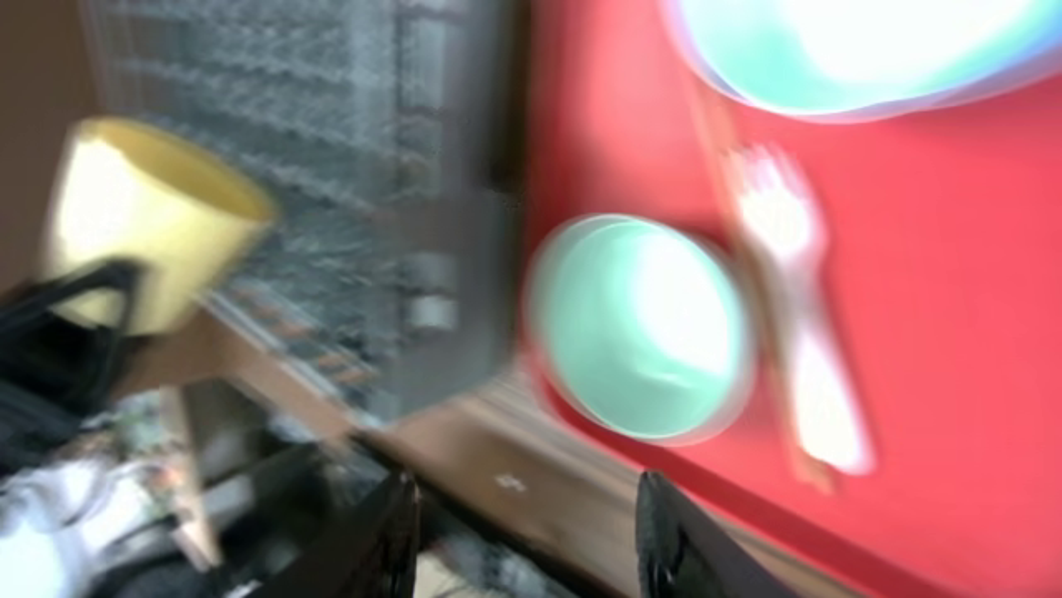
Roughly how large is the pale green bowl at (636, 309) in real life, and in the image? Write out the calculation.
Actual span ≈ 11.9 cm
Edge pixels: (625, 435), (653, 222)
Span in the image = √((653 - 625)² + (435 - 222)²) = 215 px
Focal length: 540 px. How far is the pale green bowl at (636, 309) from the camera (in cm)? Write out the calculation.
Distance = focal length × actual span / span in the image = 540 × 11.9 / 215 = 29.9 cm
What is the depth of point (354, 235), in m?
0.476
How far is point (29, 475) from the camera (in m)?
0.263
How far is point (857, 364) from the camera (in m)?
0.252
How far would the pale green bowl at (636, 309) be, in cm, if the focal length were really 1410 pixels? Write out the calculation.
Distance = focal length × actual span / span in the image = 1410 × 11.9 / 215 = 78.0 cm
